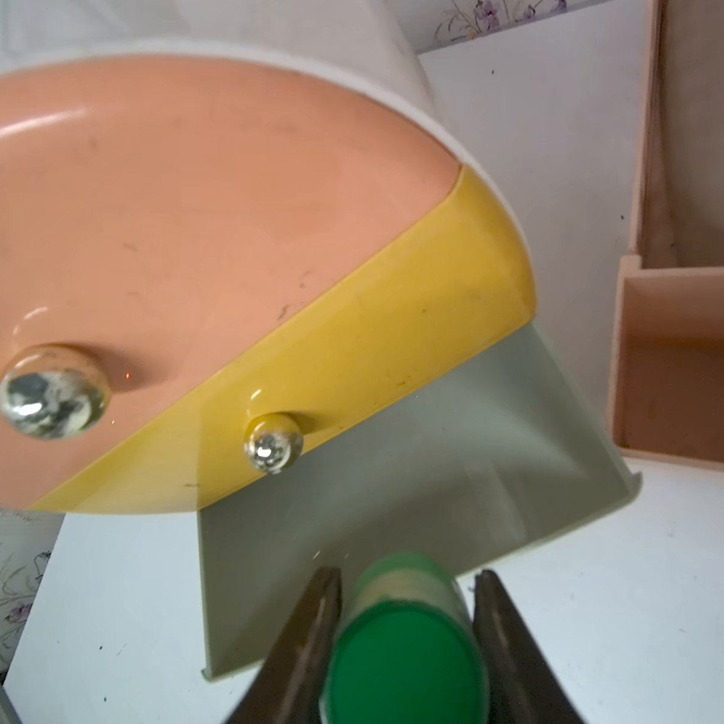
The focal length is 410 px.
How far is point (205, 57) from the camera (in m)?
0.067
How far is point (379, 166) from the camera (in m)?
0.084
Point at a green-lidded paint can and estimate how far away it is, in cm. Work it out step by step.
Position in the image: (403, 652)
Edge pixels: (335, 638), (476, 638)
Apparent span = 476 - 335 = 141 px
Physical span: about 2.5 cm
Distance from the camera = focal length * physical span / apparent span = 410 * 2.5 / 141 = 7.3 cm
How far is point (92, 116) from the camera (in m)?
0.066
